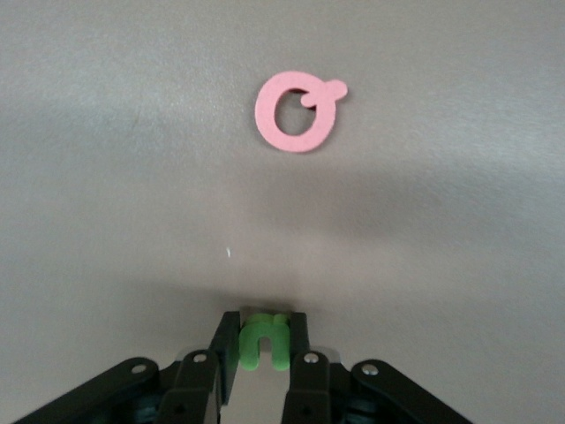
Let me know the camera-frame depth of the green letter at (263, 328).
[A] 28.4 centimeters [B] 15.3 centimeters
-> B
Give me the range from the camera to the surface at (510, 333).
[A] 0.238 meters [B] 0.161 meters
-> B
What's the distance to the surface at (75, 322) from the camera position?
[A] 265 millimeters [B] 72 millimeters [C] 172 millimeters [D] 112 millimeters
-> C
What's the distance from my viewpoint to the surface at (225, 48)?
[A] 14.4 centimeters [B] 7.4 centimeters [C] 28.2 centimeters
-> A
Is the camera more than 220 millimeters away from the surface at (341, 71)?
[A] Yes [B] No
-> B
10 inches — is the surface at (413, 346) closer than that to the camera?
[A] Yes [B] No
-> A
